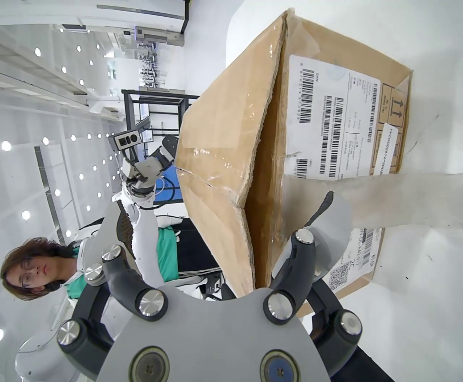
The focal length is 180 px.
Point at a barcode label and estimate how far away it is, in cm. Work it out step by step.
Position in the image: (308, 75)
Opposite edges: (305, 123), (307, 69)
Apparent size = √((307 - 305)² + (123 - 69)²) = 54 px
Real size ≈ 3.4 cm
Distance from the camera = focal length · real size / apparent size = 180 · 3.4 / 54 = 11.3 cm
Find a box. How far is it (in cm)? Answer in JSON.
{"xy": [306, 104], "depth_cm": 11.3}
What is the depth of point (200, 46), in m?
2.873
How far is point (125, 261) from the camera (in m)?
0.077
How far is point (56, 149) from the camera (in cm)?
395.2
